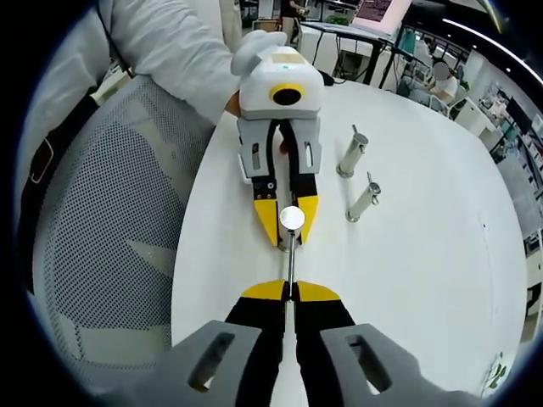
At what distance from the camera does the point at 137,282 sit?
0.147m

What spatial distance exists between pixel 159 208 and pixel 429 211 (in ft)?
1.324

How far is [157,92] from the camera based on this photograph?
0.179m

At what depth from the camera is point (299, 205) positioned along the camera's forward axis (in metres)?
0.167

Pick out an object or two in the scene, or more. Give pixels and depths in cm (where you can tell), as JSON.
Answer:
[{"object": "thin silver cotter pin", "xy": [290, 259]}, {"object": "silver cylindrical metal pin", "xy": [292, 219], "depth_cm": 13.3}, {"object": "white tabletop", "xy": [424, 254], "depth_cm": 18.5}]

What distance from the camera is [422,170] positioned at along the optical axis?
0.855 ft

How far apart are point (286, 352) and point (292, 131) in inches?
8.71

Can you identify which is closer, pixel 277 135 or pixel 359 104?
pixel 277 135

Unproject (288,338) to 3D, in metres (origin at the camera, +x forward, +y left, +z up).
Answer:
(0.141, -0.006, -0.131)

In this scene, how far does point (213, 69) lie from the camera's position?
0.169 m

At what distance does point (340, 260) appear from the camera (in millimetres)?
182

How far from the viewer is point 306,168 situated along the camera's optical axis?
17.0cm

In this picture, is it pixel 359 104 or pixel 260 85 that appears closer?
pixel 260 85

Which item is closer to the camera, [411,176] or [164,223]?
[164,223]

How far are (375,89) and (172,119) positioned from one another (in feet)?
1.809

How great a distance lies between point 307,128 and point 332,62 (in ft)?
5.843

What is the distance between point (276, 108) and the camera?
142 mm

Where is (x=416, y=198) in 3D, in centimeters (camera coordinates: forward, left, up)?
(22.8, -21.3, 1.0)
